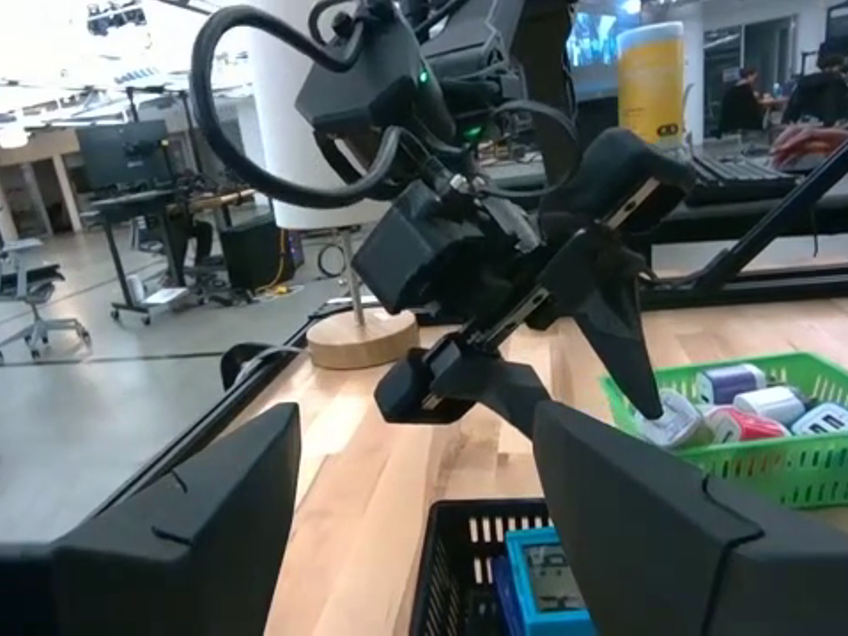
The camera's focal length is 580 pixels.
> I need to center on the green tray @ 841,468. Shift left or right?
Right
> Is the green tray @ 841,468 still farther away than 0.27 m along the line the tool tip is pointing?
No
> Check the wrist cam and decide if the hand goes up or down to aim at the green tray @ 841,468.
Down
